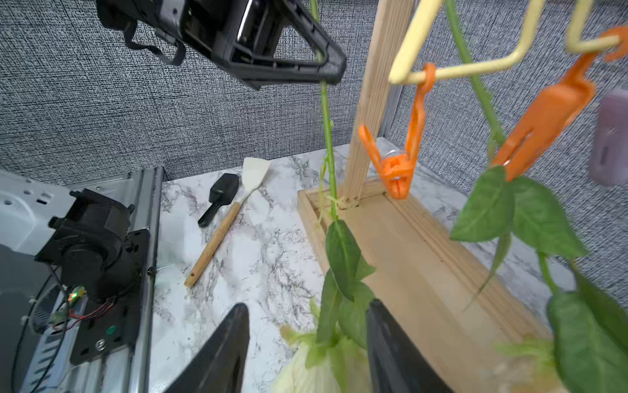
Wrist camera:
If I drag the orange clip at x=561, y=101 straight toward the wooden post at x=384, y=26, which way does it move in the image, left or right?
Left
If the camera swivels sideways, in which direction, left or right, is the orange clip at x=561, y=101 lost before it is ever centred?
Left
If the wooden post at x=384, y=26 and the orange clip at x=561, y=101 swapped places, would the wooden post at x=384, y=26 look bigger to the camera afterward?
Yes
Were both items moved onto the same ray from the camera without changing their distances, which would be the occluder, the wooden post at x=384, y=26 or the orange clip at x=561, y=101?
The orange clip
